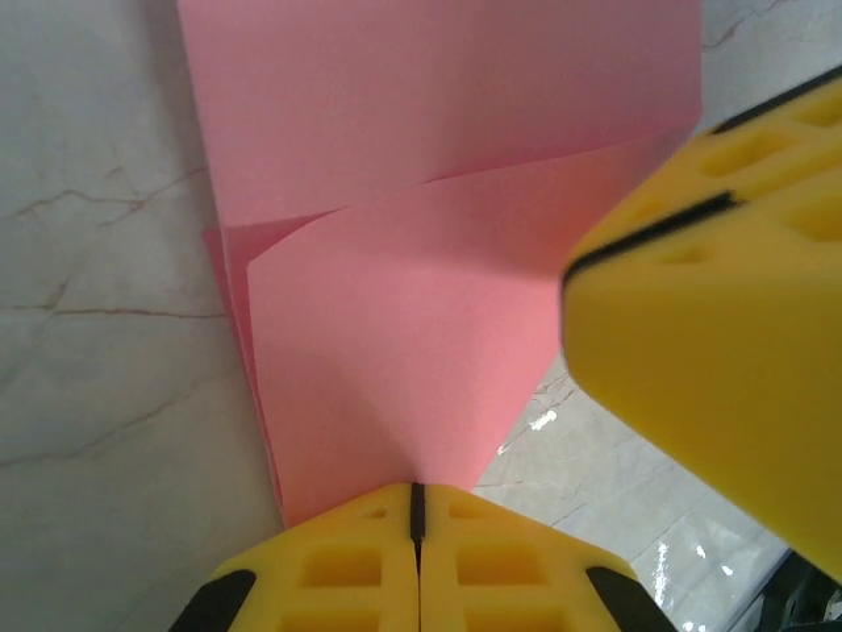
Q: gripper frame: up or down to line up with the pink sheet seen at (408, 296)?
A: up
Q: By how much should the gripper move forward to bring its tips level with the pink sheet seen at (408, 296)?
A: 0.5 centimeters
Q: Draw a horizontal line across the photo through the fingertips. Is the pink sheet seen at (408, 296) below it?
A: no
